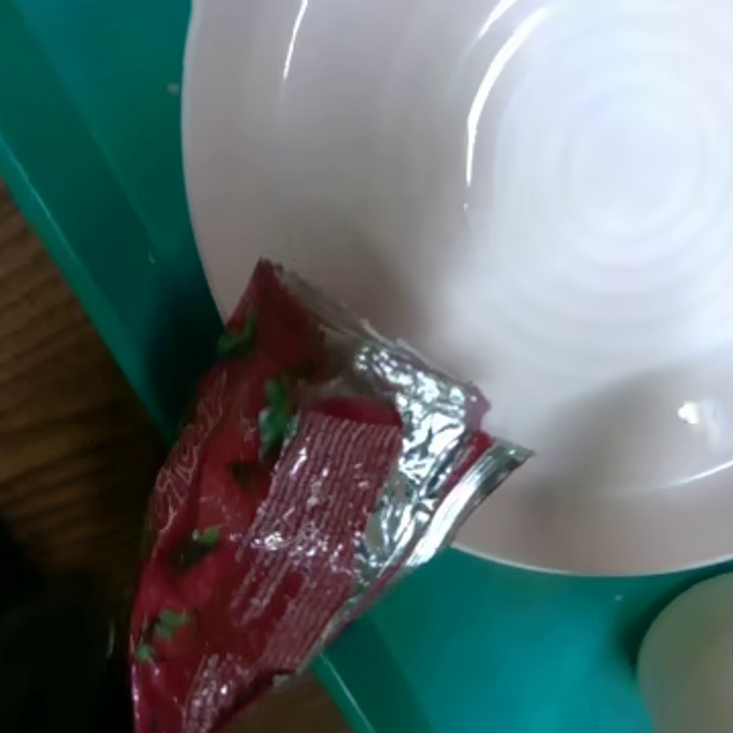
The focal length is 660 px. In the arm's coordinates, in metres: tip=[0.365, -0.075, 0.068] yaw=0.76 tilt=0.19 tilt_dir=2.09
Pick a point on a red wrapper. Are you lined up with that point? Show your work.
Red wrapper: pixel (334, 465)
Going straight down, the gripper lands at: (413, 503)
Offset right in the picture ≈ -0.014 m
Offset up in the picture ≈ 0.008 m
Picture right, in the arm's axes = (cos(yaw), sin(yaw)) = (cos(0.76), sin(0.76)) = (0.725, 0.689)
Picture up, in the arm's axes = (-sin(yaw), cos(yaw)) = (-0.689, 0.725)
Move = offset right × picture right + offset up × picture up = -0.014 × (0.725, 0.689) + 0.008 × (-0.689, 0.725) = (-0.016, -0.004) m
Target = tip + move = (0.365, -0.075) + (-0.016, -0.004) = (0.349, -0.079) m
Length of the move = √((-0.016)² + (-0.004)²) = 0.016 m
Lined up (within 0.02 m)? 0.016 < 0.02, so yes
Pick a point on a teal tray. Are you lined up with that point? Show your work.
Teal tray: pixel (493, 648)
Going straight down, the gripper lands at: (413, 503)
Offset right in the picture ≈ 0.024 m
Offset up in the picture ≈ -0.070 m
Picture right, in the arm's axes = (cos(yaw), sin(yaw)) = (cos(0.76), sin(0.76)) = (0.725, 0.689)
Picture up, in the arm's axes = (-sin(yaw), cos(yaw)) = (-0.689, 0.725)
Move = offset right × picture right + offset up × picture up = 0.024 × (0.725, 0.689) + (-0.070) × (-0.689, 0.725) = (0.066, -0.034) m
Target = tip + move = (0.365, -0.075) + (0.066, -0.034) = (0.431, -0.109) m
Length of the move = √(0.066² + (-0.034)²) = 0.074 m
Lined up (within 0.02 m)? 0.074 ≥ 0.02, so no
